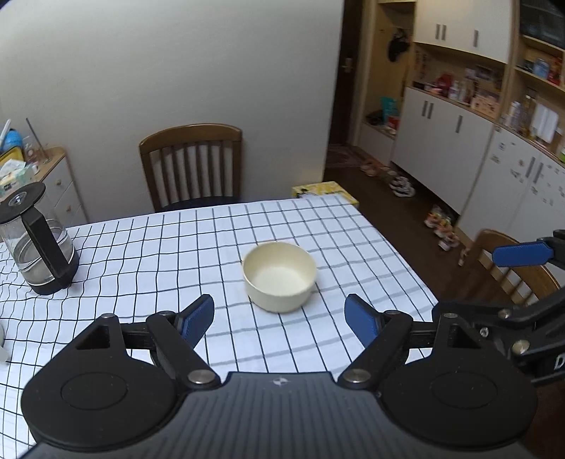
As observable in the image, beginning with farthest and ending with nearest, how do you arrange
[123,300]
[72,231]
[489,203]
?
[489,203]
[72,231]
[123,300]

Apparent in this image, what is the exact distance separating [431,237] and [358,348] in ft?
5.79

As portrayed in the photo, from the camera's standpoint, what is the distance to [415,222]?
6.266 ft

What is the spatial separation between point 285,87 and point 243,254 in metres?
0.88

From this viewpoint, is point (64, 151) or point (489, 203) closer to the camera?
point (64, 151)

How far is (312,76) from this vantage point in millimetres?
1024

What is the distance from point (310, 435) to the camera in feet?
0.13

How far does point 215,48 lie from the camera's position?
835mm

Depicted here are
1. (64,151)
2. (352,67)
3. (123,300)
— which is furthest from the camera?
(352,67)

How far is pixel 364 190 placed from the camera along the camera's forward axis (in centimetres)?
224.3

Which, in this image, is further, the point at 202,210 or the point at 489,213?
the point at 489,213

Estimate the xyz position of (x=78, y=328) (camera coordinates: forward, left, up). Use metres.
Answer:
(0.313, 0.324, -0.150)

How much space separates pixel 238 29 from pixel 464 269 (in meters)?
1.19

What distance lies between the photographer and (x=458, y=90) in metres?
1.68

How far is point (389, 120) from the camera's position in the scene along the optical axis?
2379 mm

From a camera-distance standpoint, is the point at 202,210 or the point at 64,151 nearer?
the point at 202,210

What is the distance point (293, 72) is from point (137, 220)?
35.42 inches

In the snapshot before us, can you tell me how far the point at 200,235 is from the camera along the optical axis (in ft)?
1.68

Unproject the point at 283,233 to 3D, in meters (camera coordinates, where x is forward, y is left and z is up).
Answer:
(0.536, -0.006, 0.005)

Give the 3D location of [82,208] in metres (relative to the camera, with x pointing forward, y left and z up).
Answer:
(1.035, 0.972, 0.132)

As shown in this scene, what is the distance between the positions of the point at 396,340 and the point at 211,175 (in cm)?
118.6

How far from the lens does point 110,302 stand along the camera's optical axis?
36.3cm

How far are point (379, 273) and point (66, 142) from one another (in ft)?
4.18
